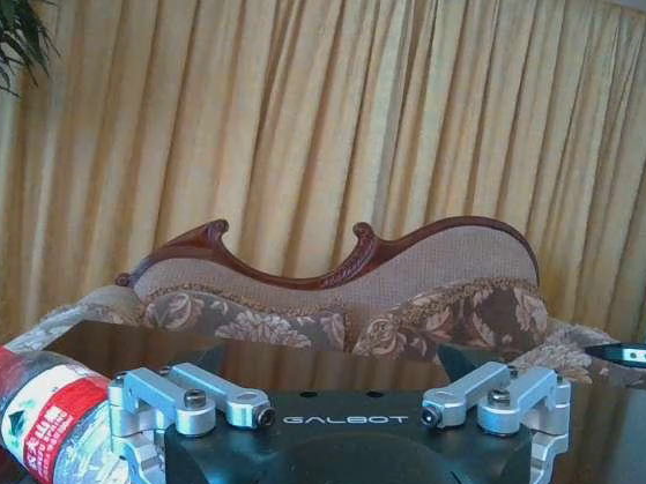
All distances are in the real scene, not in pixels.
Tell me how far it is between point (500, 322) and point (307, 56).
roughly 1.54 m
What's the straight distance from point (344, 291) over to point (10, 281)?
roughly 1.59 m
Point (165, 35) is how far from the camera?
roughly 2.12 m
